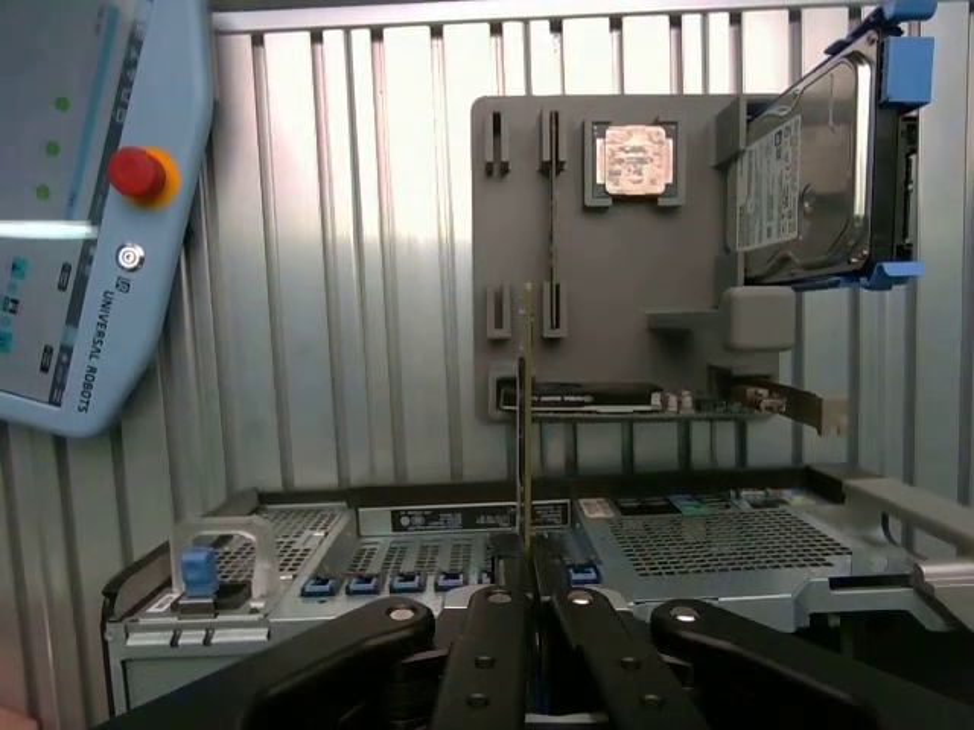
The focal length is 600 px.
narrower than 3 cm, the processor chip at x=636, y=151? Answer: no
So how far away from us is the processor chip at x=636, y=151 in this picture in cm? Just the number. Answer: 38.1
